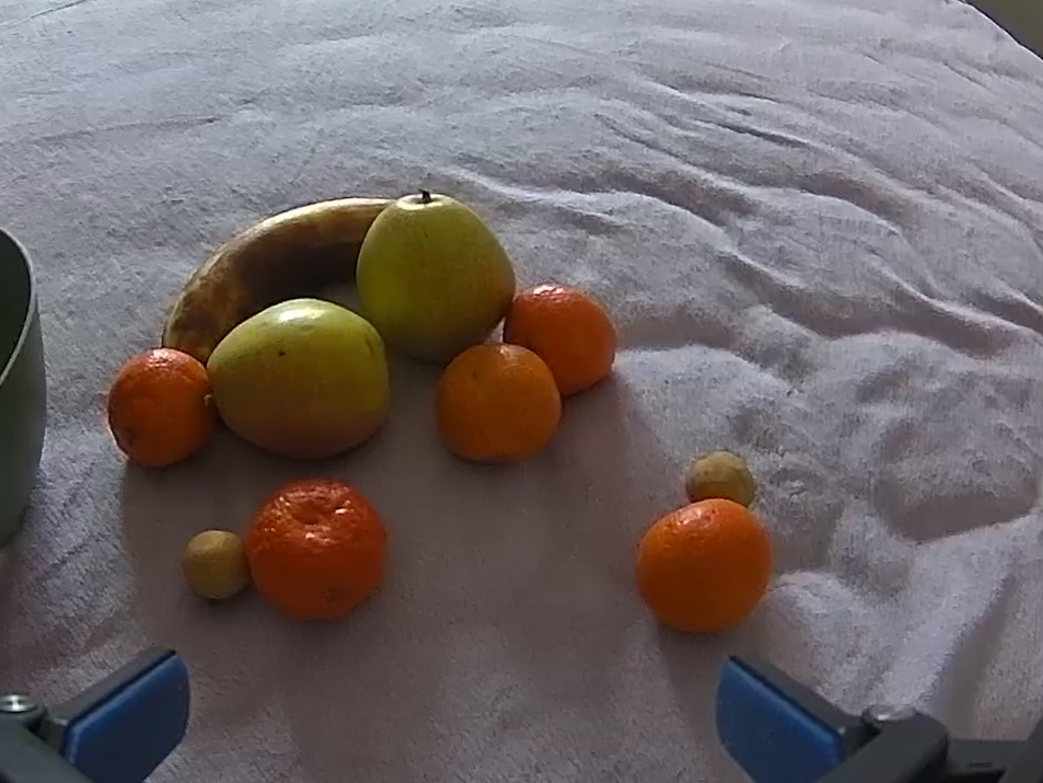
i need the depth for the small brown fruit seen at (217,564)
(A) 27.1 centimeters
(B) 19.3 centimeters
(C) 13.7 centimeters
(A) 27.1 centimeters
Distance of the bed cover from the lens?
(A) 30.9 centimeters
(B) 18.6 centimeters
(C) 51.4 centimeters
(D) 85.4 centimeters
(C) 51.4 centimeters
What's the grasp width for the yellow-green fruit seen at (301,378)?
(A) 2.3 centimeters
(B) 1.4 centimeters
(C) 3.9 centimeters
(D) 6.7 centimeters
(D) 6.7 centimeters
